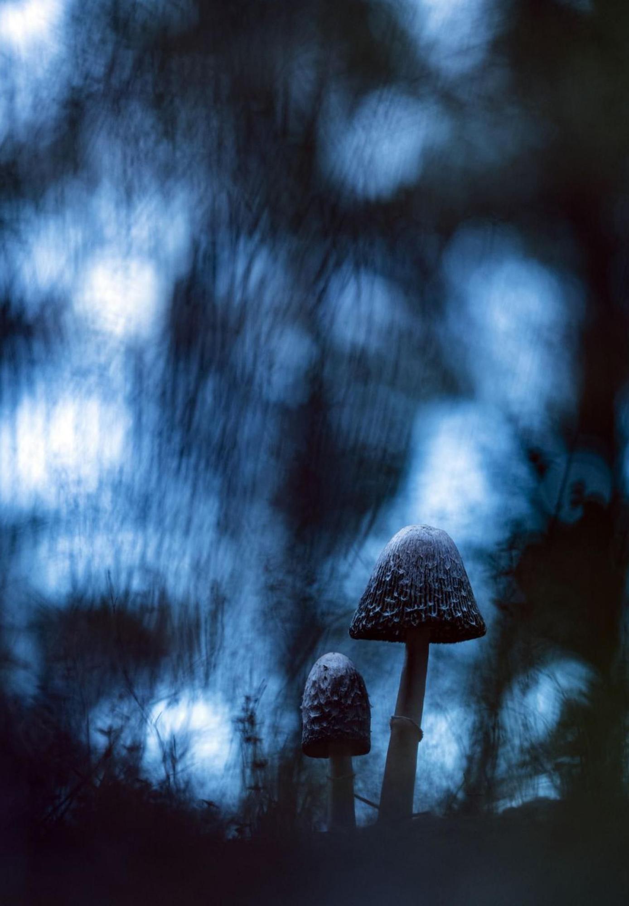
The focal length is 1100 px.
What length does the mushroom near (415, 618) have (cm)?

14.8

To grasp the mushroom near (415, 618), what opening width is needed (cm)?

6.7

Looking at the mushroom stem near (405, 731), how wide is it (cm)?

1.4

